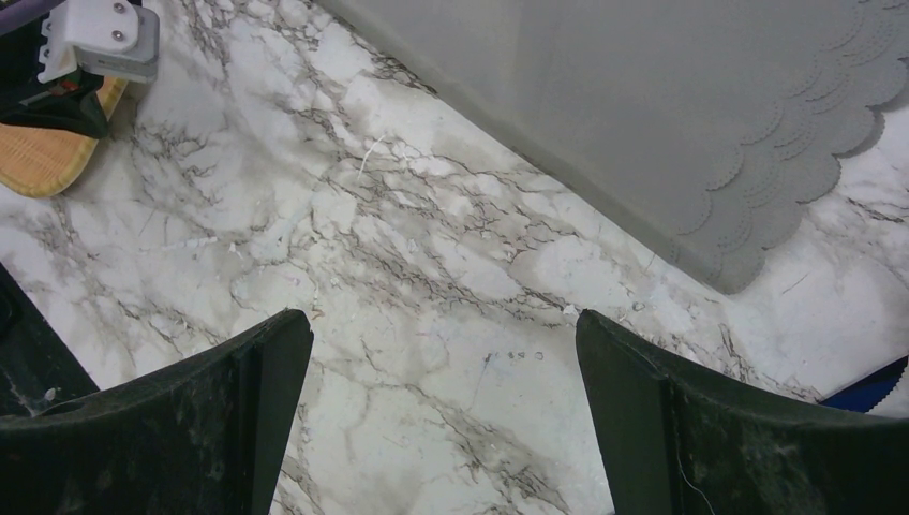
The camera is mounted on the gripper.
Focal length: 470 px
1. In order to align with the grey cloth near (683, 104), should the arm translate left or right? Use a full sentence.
To center on the grey cloth near (683, 104), the arm must translate right.
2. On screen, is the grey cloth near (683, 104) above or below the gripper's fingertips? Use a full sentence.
In the image, the grey cloth near (683, 104) is above the gripper's fingertips.
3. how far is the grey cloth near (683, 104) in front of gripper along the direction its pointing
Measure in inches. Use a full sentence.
Counting only the direction the gripper points, the grey cloth near (683, 104) is ahead of the jaw tips by 7.5 inches.
